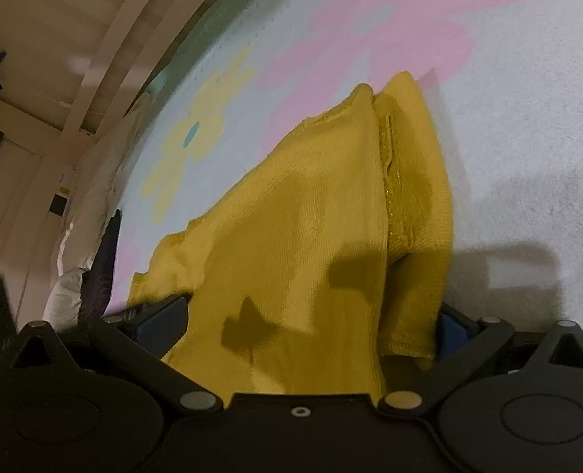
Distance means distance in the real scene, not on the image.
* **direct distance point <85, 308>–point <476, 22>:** 811 millimeters
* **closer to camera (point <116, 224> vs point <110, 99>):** point <116, 224>
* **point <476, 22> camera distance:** 153 millimeters
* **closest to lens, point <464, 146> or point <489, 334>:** point <489, 334>
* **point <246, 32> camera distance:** 507 millimeters
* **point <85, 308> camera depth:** 667 millimeters
